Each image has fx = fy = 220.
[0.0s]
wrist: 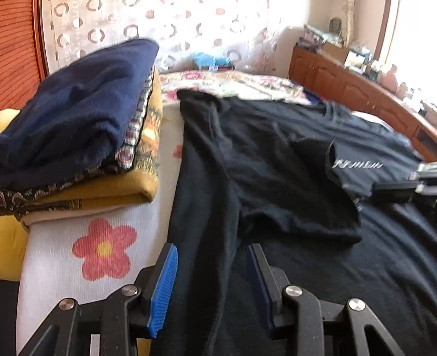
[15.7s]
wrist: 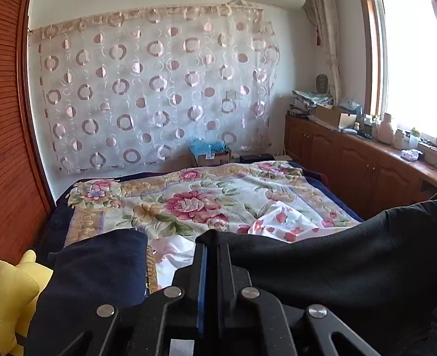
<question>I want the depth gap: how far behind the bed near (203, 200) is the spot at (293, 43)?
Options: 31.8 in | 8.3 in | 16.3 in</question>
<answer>31.8 in</answer>
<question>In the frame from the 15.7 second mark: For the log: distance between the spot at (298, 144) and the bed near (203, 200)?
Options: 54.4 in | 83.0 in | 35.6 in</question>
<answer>54.4 in</answer>
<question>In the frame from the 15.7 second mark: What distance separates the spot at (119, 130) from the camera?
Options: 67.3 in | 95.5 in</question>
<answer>67.3 in</answer>
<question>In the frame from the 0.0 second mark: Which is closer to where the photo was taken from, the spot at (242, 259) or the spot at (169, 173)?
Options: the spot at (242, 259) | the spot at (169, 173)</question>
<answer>the spot at (242, 259)</answer>
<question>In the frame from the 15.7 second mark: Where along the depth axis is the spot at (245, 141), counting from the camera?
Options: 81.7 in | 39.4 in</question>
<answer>81.7 in</answer>
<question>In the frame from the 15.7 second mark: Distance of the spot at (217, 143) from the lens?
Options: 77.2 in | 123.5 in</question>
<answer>77.2 in</answer>
